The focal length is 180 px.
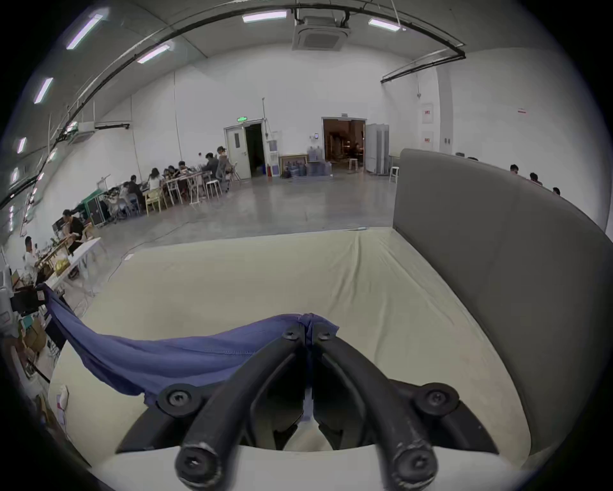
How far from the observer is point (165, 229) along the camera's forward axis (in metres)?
2.847

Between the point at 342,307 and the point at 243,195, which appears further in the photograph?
the point at 243,195

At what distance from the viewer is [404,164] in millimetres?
844

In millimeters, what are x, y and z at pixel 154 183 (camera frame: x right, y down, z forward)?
(-4132, -1673, 3591)

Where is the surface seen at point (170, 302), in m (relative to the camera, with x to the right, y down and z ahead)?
(-0.595, 0.249, 0.628)

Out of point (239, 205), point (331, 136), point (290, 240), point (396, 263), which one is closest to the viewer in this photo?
point (396, 263)

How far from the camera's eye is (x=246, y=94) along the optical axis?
15.368ft

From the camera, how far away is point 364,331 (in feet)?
1.678

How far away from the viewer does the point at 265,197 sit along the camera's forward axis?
396.7 cm

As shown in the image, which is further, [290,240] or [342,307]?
[290,240]

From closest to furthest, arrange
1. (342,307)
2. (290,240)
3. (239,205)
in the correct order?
(342,307), (290,240), (239,205)

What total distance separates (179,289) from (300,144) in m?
6.480

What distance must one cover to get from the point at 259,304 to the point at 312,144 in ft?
21.628

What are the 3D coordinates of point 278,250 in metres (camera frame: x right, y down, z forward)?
(-0.148, 0.026, 0.950)

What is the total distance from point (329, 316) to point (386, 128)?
21.488ft

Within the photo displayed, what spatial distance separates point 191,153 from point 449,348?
798.5 cm

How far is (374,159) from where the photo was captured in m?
5.668

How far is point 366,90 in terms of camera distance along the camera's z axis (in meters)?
4.910

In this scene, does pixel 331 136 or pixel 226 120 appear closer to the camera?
pixel 226 120

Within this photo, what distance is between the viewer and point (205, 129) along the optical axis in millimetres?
5090

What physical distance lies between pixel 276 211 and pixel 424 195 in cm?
268.9

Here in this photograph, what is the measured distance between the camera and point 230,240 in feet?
3.560

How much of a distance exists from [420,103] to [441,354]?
8.793 metres
